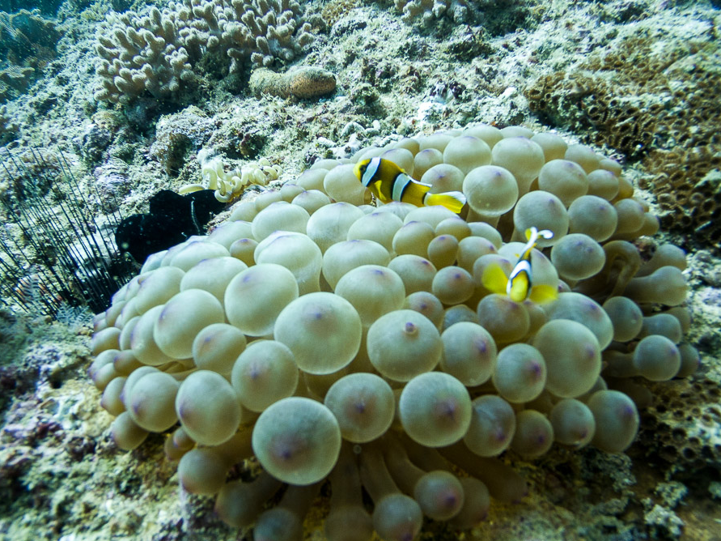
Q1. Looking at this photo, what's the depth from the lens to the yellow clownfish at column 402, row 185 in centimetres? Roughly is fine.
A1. About 33 centimeters.

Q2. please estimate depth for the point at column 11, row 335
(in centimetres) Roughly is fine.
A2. About 34 centimeters.

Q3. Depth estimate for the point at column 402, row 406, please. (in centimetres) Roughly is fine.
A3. About 22 centimeters.

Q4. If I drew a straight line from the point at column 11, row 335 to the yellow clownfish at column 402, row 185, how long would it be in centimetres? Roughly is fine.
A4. About 28 centimeters.

